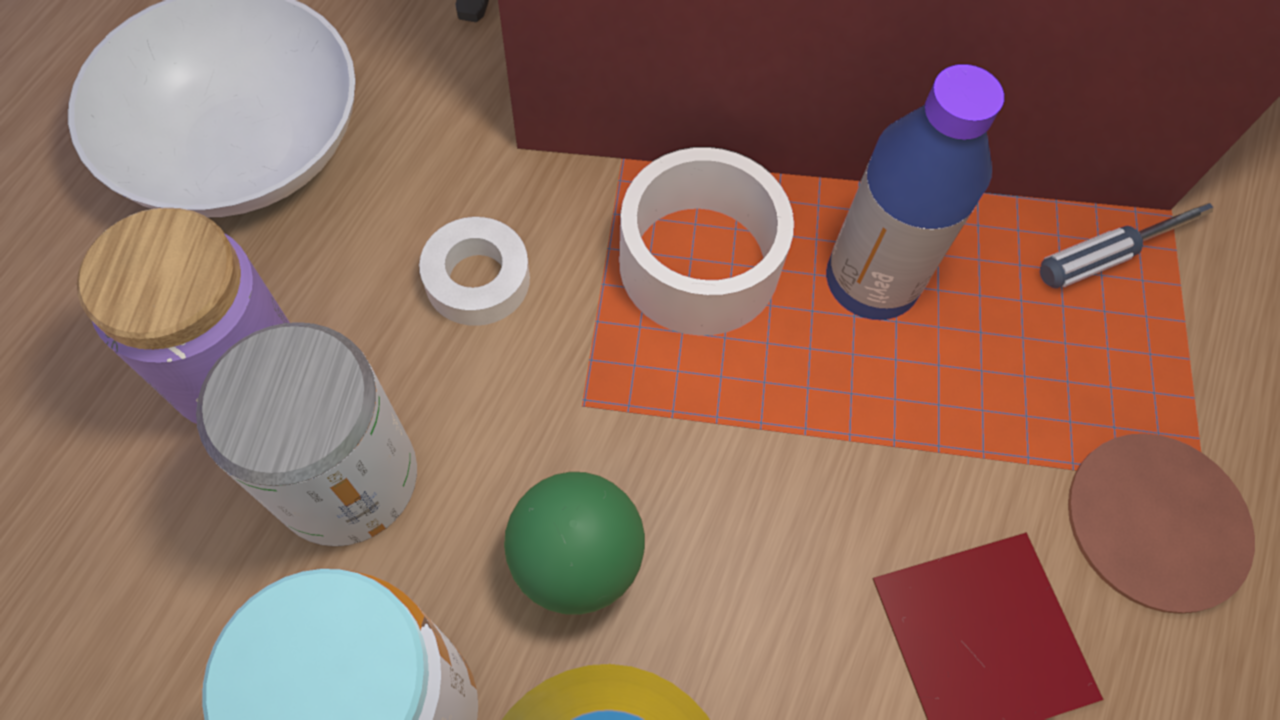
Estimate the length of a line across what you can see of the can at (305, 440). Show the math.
True size ≈ 7.0 cm
Opposite edges: (252, 494), (373, 373)
Size in the image = √((373 − 252)² + (494 − 373)²) = 171 px
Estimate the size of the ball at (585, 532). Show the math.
True size ≈ 6.4 cm
Opposite edges: (524, 593), (625, 493)
Size in the image = √((625 − 524)² + (593 − 493)²) = 142 px
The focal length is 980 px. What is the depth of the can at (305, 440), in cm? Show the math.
Distance = focal length × true size ÷ size in the image = 980 × 7.0 ÷ 171 = 40.1 cm
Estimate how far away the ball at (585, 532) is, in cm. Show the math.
Distance = focal length × true size ÷ size in the image = 980 × 6.4 ÷ 142 = 44.2 cm
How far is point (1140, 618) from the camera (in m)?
0.492
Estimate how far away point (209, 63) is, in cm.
60.0
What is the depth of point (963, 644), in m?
0.481
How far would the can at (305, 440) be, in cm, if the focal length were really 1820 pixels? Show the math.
Distance = focal length × true size ÷ size in the image = 1820 × 7.0 ÷ 171 = 74.5 cm
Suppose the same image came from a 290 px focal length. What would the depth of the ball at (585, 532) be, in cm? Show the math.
Distance = focal length × true size ÷ size in the image = 290 × 6.4 ÷ 142 = 13.1 cm
